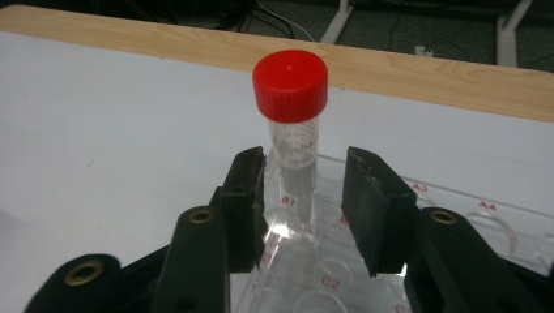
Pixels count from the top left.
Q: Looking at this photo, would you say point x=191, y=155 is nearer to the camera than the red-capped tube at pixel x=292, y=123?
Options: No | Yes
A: No
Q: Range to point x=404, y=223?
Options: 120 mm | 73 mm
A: 73 mm
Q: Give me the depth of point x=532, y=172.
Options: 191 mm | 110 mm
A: 191 mm
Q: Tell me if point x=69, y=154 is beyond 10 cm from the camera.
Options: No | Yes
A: Yes
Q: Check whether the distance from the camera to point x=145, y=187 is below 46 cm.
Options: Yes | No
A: Yes
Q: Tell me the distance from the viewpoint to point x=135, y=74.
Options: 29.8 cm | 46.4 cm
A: 29.8 cm
